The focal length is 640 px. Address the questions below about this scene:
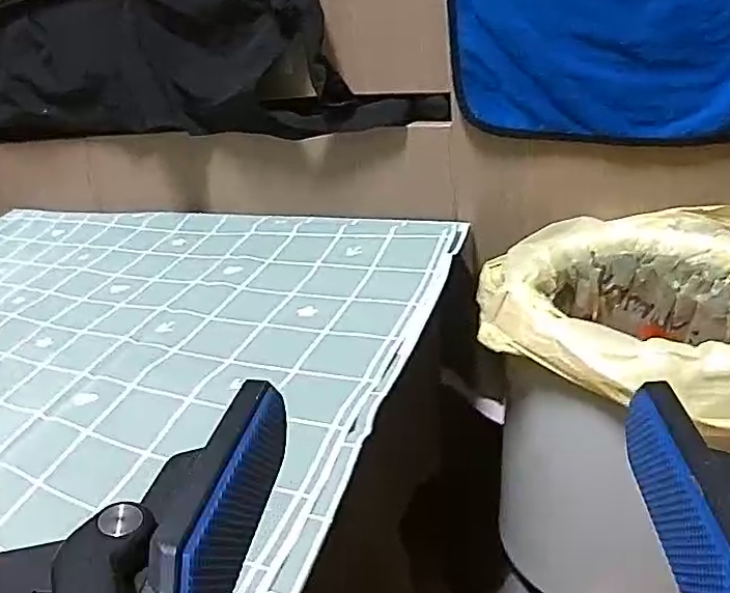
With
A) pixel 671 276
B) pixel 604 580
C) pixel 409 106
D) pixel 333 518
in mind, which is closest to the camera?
pixel 333 518

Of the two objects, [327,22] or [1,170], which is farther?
[1,170]

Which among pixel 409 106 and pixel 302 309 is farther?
pixel 409 106

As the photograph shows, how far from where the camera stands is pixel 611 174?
0.53m

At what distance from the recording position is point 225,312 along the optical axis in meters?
0.49

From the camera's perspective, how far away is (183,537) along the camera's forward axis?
81mm

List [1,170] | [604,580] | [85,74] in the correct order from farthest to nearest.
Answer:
[1,170]
[85,74]
[604,580]

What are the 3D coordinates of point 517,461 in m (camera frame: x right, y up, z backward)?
(0.117, -0.132, -0.482)

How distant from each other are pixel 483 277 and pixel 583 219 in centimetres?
13.7

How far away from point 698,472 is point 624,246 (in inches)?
18.84

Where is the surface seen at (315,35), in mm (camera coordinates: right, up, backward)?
(-48, 229, -534)

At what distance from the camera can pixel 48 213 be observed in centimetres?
75.5

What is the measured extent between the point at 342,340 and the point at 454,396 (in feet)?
0.67

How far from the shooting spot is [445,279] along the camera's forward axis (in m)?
0.51

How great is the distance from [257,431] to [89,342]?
0.40m

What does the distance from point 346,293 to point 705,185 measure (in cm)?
33.2

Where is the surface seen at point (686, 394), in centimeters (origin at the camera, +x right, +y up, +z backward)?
(18.9, -6.3, -34.4)

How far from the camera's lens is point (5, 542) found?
0.28 metres

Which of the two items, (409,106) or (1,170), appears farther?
(1,170)

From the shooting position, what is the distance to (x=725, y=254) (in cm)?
47.6

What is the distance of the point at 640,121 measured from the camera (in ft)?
1.62

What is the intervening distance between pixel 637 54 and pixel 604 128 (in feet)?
0.23

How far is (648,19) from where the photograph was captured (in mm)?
452
